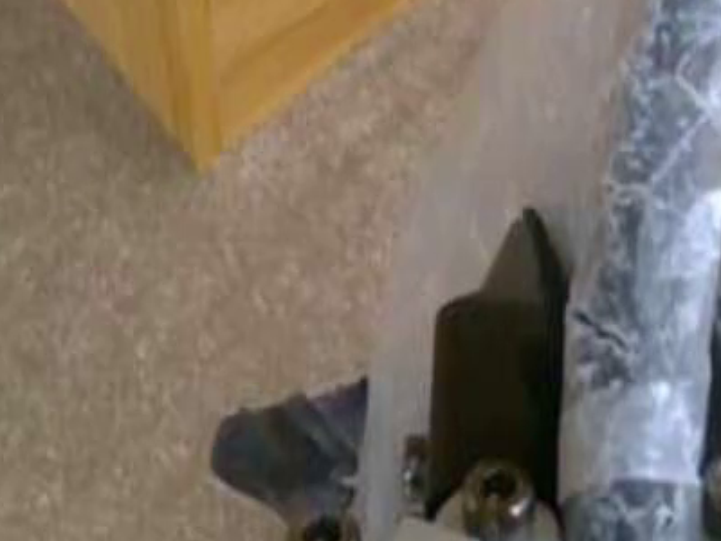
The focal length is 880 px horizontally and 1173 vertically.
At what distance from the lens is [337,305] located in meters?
0.456

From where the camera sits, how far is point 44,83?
519 mm

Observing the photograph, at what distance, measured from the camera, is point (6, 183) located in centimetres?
48.5

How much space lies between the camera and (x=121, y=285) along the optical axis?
1.502 ft

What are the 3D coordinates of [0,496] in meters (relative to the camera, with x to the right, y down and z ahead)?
(-0.154, 0.074, 0.406)

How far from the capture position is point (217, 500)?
40.6 centimetres

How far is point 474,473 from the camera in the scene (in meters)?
0.101

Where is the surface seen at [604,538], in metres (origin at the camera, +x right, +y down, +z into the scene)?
(0.026, 0.021, 0.089)

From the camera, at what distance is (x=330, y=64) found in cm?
52.7

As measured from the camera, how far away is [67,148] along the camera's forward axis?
49.7 centimetres

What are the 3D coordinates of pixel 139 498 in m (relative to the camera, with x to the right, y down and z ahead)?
(-0.095, 0.076, 0.407)

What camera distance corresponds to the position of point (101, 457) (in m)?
0.416
